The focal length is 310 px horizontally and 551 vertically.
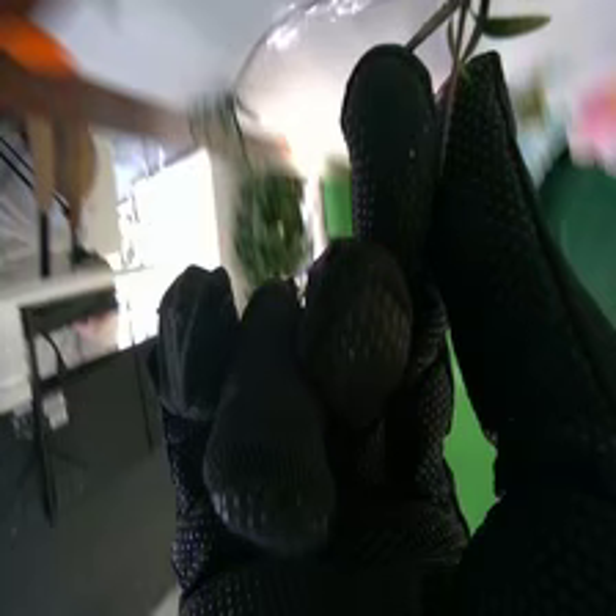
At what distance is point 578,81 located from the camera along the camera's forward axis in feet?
0.59
